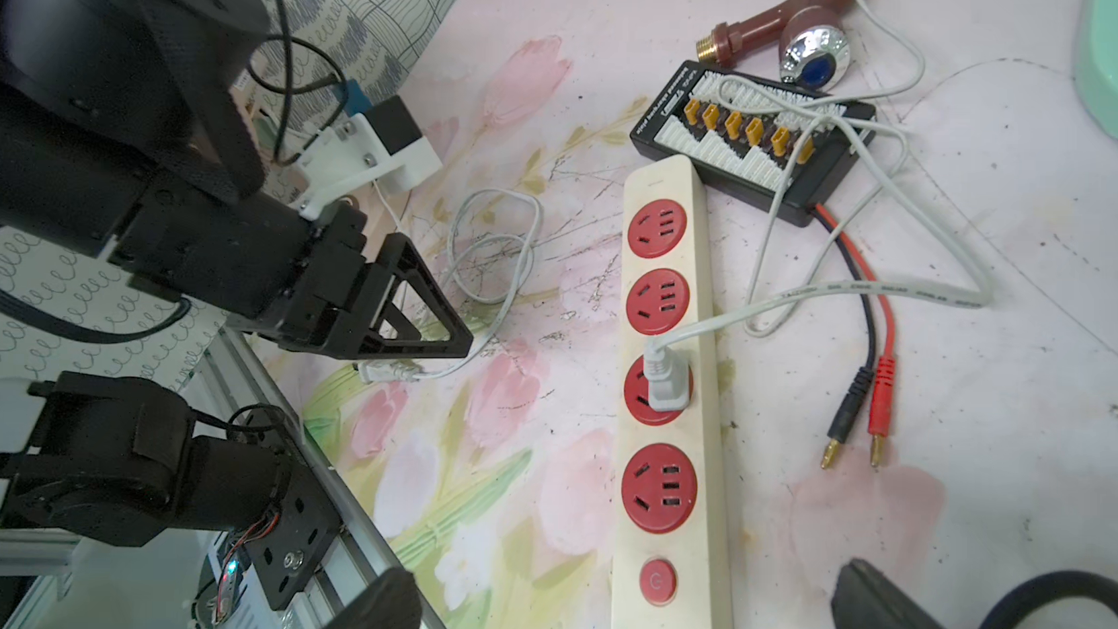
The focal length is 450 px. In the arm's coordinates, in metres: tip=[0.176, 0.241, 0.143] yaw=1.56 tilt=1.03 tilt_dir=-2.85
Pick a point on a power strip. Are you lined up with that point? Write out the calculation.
Power strip: pixel (673, 619)
Going straight down, the gripper lands at: (756, 590)
Offset right in the image ~ -0.030 m
Offset up in the image ~ -0.010 m
Image right, in the arm's axes = (cos(yaw), sin(yaw)) = (cos(1.56), sin(1.56)) = (0.011, 1.000)
Image up, in the arm's axes = (-sin(yaw), cos(yaw)) = (-1.000, 0.011)
Move = offset right * image right + offset up * image up = -0.030 * (0.011, 1.000) + (-0.010) * (-1.000, 0.011) = (0.010, -0.030) m
Target = tip + move = (0.176, 0.241) + (0.010, -0.030) = (0.186, 0.211) m
Length of the move = sqrt(0.010**2 + (-0.030)**2) = 0.032 m
Lined up (within 0.02 m)? 0.032 >= 0.02, so no
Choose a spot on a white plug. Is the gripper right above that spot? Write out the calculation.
White plug: pixel (664, 364)
Going straight down, the gripper lands at: (756, 590)
Offset right in the image ~ -0.018 m
Offset up in the image ~ 0.081 m
Image right, in the arm's axes = (cos(yaw), sin(yaw)) = (cos(1.56), sin(1.56)) = (0.011, 1.000)
Image up, in the arm's axes = (-sin(yaw), cos(yaw)) = (-1.000, 0.011)
Move = offset right * image right + offset up * image up = -0.018 * (0.011, 1.000) + 0.081 * (-1.000, 0.011) = (-0.081, -0.017) m
Target = tip + move = (0.176, 0.241) + (-0.081, -0.017) = (0.095, 0.224) m
Length of the move = sqrt((-0.081)**2 + (-0.017)**2) = 0.083 m
Lined up (within 0.02 m)? 0.083 >= 0.02, so no
